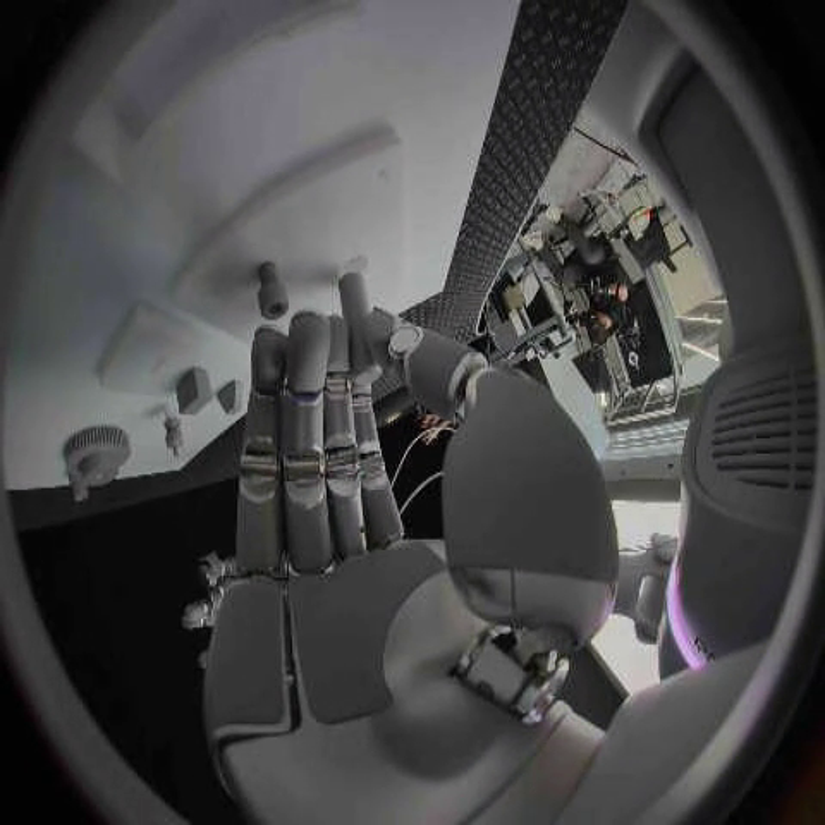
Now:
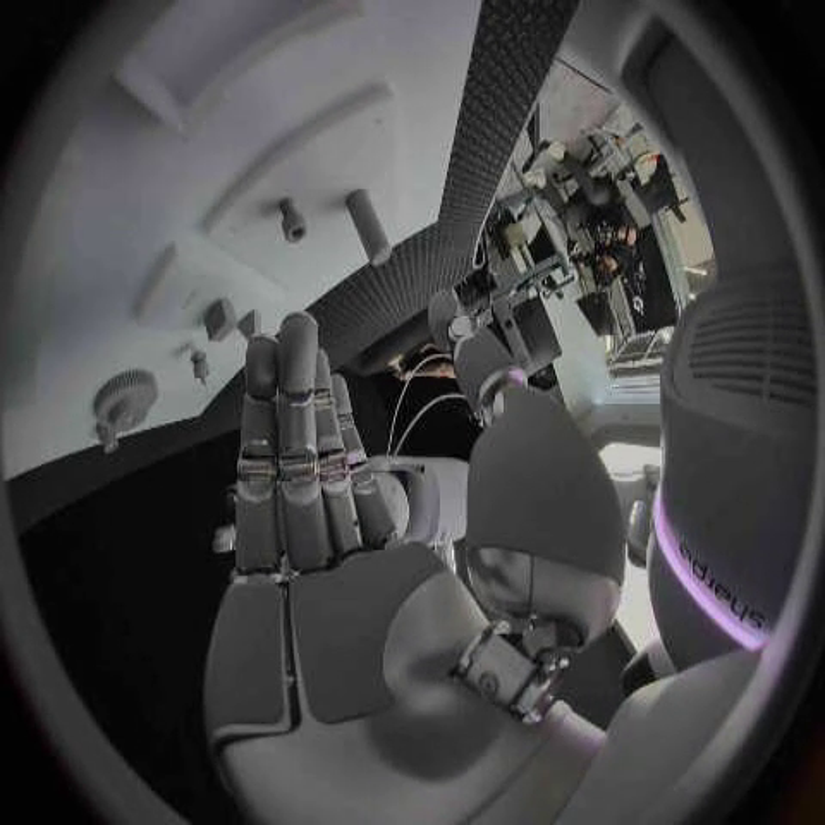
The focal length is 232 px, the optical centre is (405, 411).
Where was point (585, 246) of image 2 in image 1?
[580, 306]
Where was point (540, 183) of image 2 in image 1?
[537, 245]
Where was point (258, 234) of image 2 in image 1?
[233, 304]
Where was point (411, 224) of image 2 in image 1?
[415, 294]
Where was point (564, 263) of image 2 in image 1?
[562, 325]
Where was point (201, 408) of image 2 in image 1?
[180, 465]
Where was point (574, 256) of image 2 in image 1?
[571, 317]
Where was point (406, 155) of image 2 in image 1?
[414, 217]
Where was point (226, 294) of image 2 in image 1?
[199, 362]
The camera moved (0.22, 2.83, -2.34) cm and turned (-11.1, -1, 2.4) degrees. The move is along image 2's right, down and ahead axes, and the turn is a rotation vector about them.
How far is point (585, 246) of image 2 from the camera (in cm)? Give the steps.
Same point in image 1: (580, 306)
Lens distortion: too large to triangulate
Depth by eye ≈ 176.9 cm
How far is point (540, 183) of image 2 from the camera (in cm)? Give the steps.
Same point in image 1: (537, 245)
Lens distortion: too large to triangulate
Depth by eye ≈ 149.9 cm
